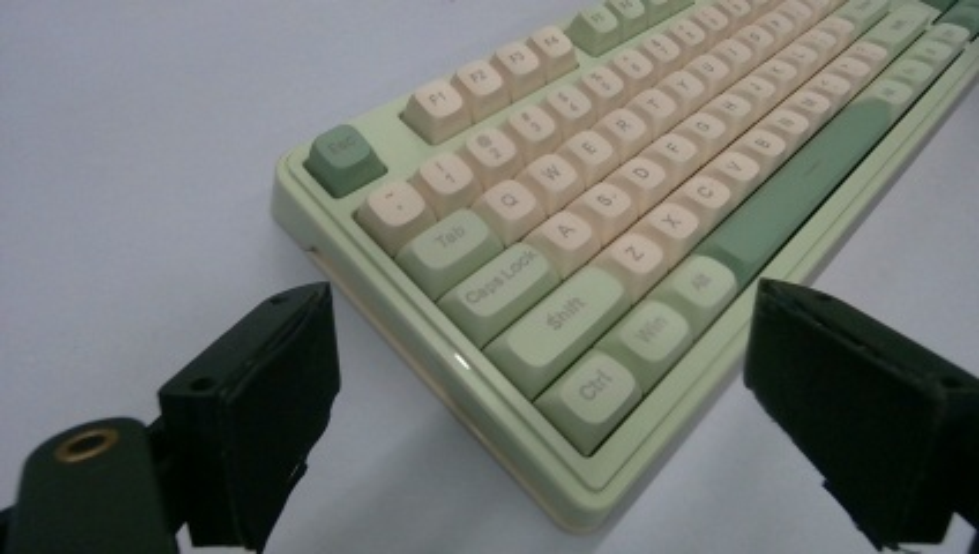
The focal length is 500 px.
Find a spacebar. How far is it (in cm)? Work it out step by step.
Pixel: (753, 234)
Opposite edges: (781, 168), (817, 204)
Span in the image = sqrt((817 - 781)^2 + (204 - 168)^2) = 51 px
Physical span ≈ 1.7 cm
Depth = focal length * physical span / span in the image = 500 * 1.7 / 51 = 16.7 cm
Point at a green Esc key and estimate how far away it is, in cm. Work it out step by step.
Pixel: (345, 167)
Opposite edges: (324, 135), (358, 187)
Span in the image = sqrt((358 - 324)^2 + (187 - 135)^2) = 62 px
Physical span ≈ 1.9 cm
Depth = focal length * physical span / span in the image = 500 * 1.9 / 62 = 15.3 cm
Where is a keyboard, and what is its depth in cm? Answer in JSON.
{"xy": [548, 213], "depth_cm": 15.8}
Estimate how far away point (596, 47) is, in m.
0.205
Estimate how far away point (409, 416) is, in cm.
14.4
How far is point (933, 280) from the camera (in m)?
0.183
